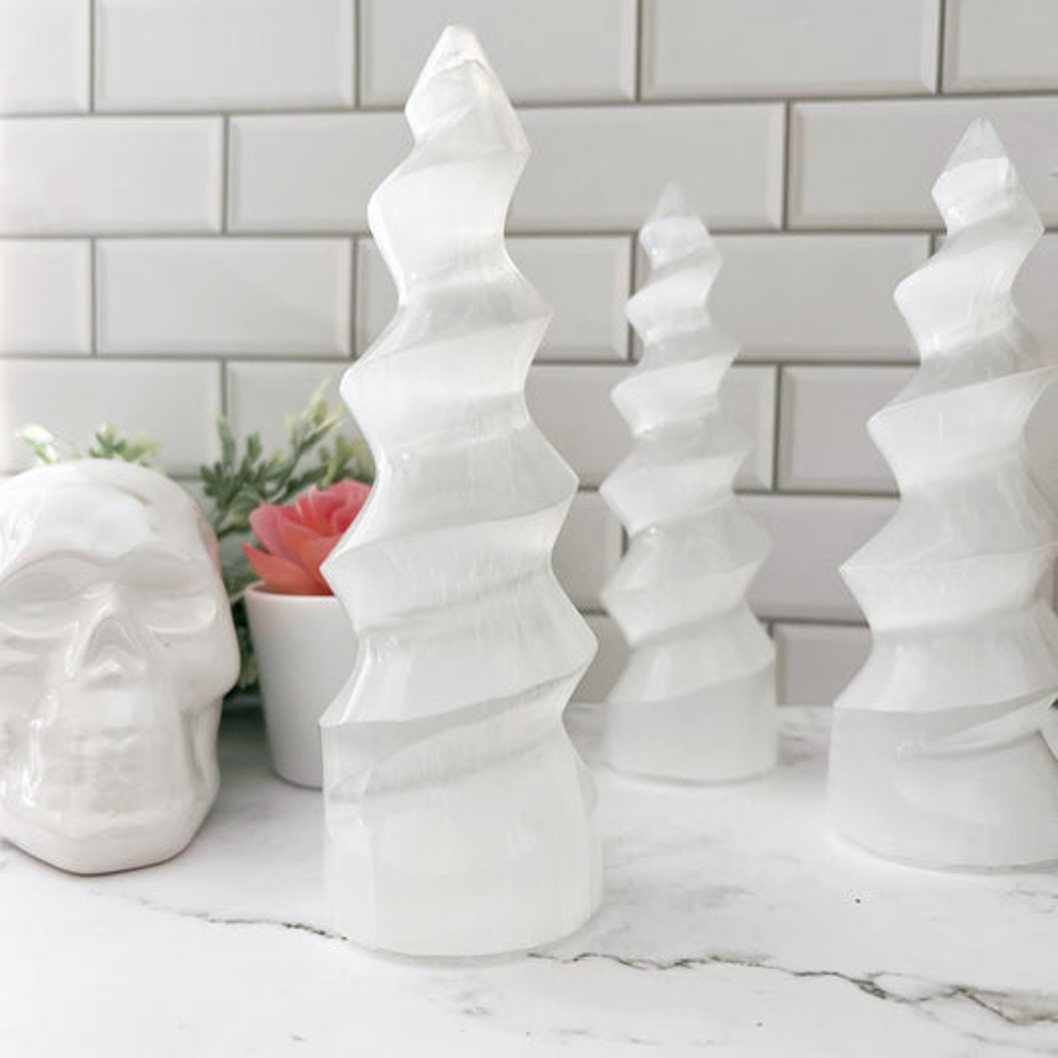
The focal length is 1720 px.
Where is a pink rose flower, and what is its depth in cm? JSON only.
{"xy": [302, 536], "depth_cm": 74.6}
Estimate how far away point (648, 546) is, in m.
0.759
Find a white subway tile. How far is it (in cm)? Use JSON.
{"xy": [556, 278], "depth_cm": 88.7}
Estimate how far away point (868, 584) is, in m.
0.681
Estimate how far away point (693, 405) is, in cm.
75.1
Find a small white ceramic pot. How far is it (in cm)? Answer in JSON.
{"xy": [298, 673], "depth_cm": 74.6}
